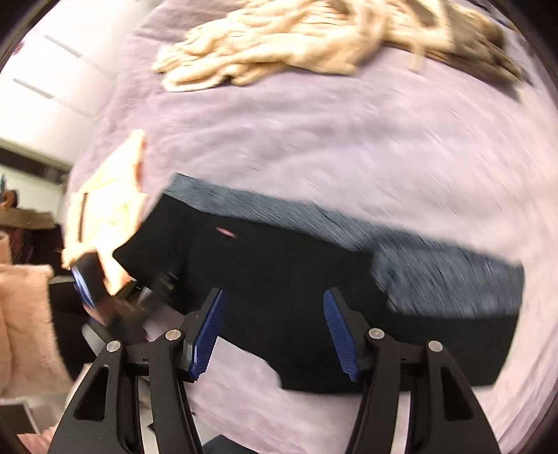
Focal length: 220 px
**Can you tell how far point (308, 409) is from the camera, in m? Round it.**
0.19 m

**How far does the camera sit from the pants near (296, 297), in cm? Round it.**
22 cm

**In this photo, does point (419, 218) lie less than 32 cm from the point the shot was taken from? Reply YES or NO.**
YES

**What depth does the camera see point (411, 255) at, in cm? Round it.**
19 cm

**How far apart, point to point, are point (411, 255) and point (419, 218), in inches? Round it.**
2 in

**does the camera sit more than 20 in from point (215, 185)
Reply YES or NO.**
NO

